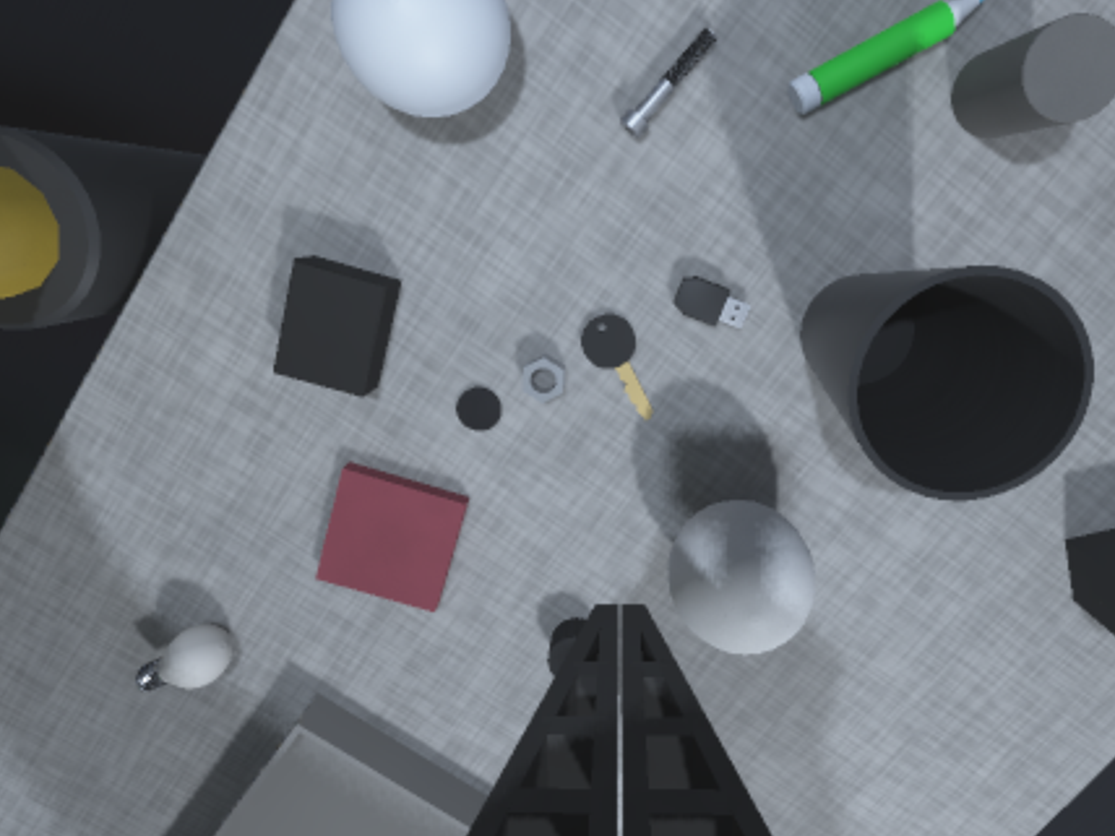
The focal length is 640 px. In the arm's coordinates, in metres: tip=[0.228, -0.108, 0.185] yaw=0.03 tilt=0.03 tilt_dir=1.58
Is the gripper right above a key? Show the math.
Key: pixel (616, 355)
Spot straight below the gripper: (620, 379)
Offset right in the picture ~ -0.002 m
Offset up in the picture ~ 0.012 m
Picture right, in the arm's axes = (cos(yaw), sin(yaw)) = (cos(0.03), sin(0.03)) = (1.000, 0.030)
Picture up, in the arm's axes = (-sin(yaw), cos(yaw)) = (-0.030, 1.000)
Move = offset right * picture right + offset up * picture up = -0.002 * (1.000, 0.030) + 0.012 * (-0.030, 1.000) = (-0.002, 0.012) m
Goal = tip + move = (0.228, -0.108) + (-0.002, 0.012) = (0.226, -0.096) m
Distance to move = sqrt((-0.002)**2 + 0.012**2) = 0.012 m
Lined up (within 0.02 m)? 0.012 < 0.02, so yes
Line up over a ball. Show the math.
Ball: pixel (741, 576)
Spot straight below the gripper: (620, 379)
Offset right in the picture ~ 0.050 m
Offset up in the picture ~ -0.068 m
Picture right, in the arm's axes = (cos(yaw), sin(yaw)) = (cos(0.03), sin(0.03)) = (1.000, 0.030)
Picture up, in the arm's axes = (-sin(yaw), cos(yaw)) = (-0.030, 1.000)
Move = offset right * picture right + offset up * picture up = 0.050 * (1.000, 0.030) + (-0.068) * (-0.030, 1.000) = (0.052, -0.067) m
Goal = tip + move = (0.228, -0.108) + (0.052, -0.067) = (0.280, -0.175) m
Distance to move = sqrt(0.052**2 + (-0.067)**2) = 0.085 m
Lined up already (within 0.02 m)? 0.085 >= 0.02, so no
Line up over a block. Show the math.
Block: pixel (337, 326)
Spot straight below the gripper: (620, 379)
Offset right in the picture ~ -0.126 m
Offset up in the picture ~ 0.030 m
Picture right, in the arm's axes = (cos(yaw), sin(yaw)) = (cos(0.03), sin(0.03)) = (1.000, 0.030)
Picture up, in the arm's axes = (-sin(yaw), cos(yaw)) = (-0.030, 1.000)
Move = offset right * picture right + offset up * picture up = -0.126 * (1.000, 0.030) + 0.030 * (-0.030, 1.000) = (-0.127, 0.026) m
Goal = tip + move = (0.228, -0.108) + (-0.127, 0.026) = (0.101, -0.082) m
Distance to move = sqrt((-0.127)**2 + 0.026**2) = 0.130 m
Lined up already (within 0.02 m)? 0.130 >= 0.02, so no
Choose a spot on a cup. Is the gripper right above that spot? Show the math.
Cup: pixel (952, 373)
Spot straight below the gripper: (620, 379)
Offset right in the picture ~ 0.140 m
Offset up in the picture ~ 0.013 m
Picture right, in the arm's axes = (cos(yaw), sin(yaw)) = (cos(0.03), sin(0.03)) = (1.000, 0.030)
Picture up, in the arm's axes = (-sin(yaw), cos(yaw)) = (-0.030, 1.000)
Move = offset right * picture right + offset up * picture up = 0.140 * (1.000, 0.030) + 0.013 * (-0.030, 1.000) = (0.140, 0.017) m
Goal = tip + move = (0.228, -0.108) + (0.140, 0.017) = (0.368, -0.091) m
Distance to move = sqrt(0.140**2 + 0.017**2) = 0.141 m
Lined up (within 0.02 m)? 0.141 >= 0.02, so no
